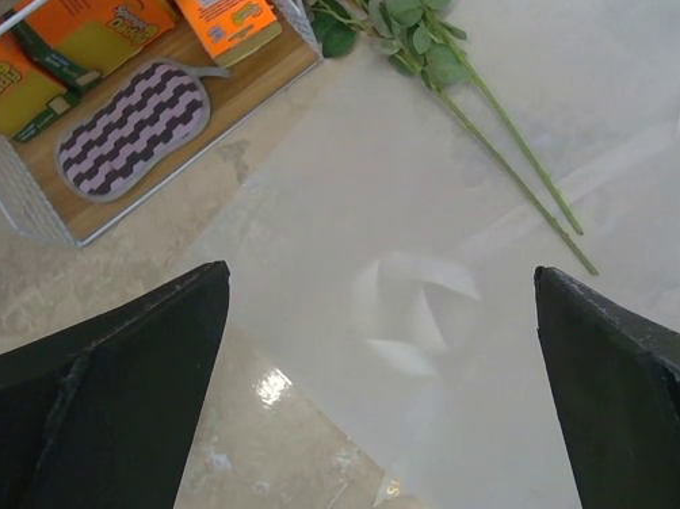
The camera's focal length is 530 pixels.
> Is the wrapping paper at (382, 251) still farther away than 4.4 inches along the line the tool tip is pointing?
Yes.
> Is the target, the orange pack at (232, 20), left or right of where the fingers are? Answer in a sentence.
For alignment with the orange pack at (232, 20), the direction of travel is left.
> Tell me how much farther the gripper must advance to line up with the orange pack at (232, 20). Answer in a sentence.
In the pointing direction, the distance still to close between the jaws and the orange pack at (232, 20) is 36.2 centimetres.
